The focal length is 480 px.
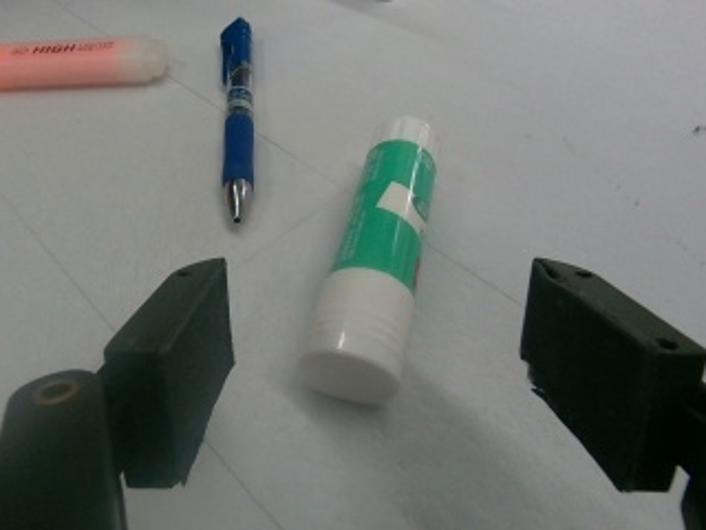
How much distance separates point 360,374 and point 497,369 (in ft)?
0.148

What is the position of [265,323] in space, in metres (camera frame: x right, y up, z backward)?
(-0.026, -0.017, -0.142)

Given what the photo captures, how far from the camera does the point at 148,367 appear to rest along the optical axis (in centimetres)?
6.4

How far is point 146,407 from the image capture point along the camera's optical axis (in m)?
0.065

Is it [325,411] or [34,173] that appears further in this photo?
[34,173]

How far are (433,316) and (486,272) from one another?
2.6 cm

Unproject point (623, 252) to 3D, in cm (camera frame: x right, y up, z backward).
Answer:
(9.2, 0.4, -16.6)

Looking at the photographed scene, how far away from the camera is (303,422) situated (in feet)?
0.407

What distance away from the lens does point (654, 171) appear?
0.634ft

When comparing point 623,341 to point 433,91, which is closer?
point 623,341

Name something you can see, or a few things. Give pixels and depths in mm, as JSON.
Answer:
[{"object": "blue pen", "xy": [234, 115], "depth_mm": 189}, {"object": "green-and-white glue stick", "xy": [376, 252], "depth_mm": 128}, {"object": "orange highlighter", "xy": [23, 62], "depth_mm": 208}]

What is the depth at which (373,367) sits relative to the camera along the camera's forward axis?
11.1 cm

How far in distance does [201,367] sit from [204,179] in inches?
4.64

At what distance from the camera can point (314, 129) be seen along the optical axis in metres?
0.203

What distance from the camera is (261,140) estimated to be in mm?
197

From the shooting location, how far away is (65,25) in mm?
259

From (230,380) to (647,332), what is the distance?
9.9cm

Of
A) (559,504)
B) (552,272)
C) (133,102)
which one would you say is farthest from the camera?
(133,102)
